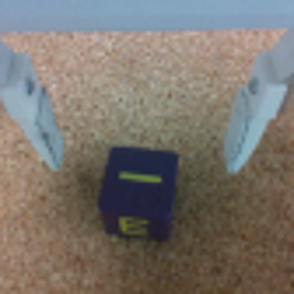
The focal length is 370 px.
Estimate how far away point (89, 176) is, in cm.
21.6
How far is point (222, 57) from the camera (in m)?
0.27
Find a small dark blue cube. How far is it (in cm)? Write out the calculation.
Location: (145, 197)
Endpoints: (104, 189), (173, 196)
Apparent size = √((173 - 104)² + (196 - 189)²) = 69 px
Actual size ≈ 3.3 cm
Depth = focal length × actual size / apparent size = 370 × 3.3 / 69 = 17.7 cm
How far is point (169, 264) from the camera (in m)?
0.19
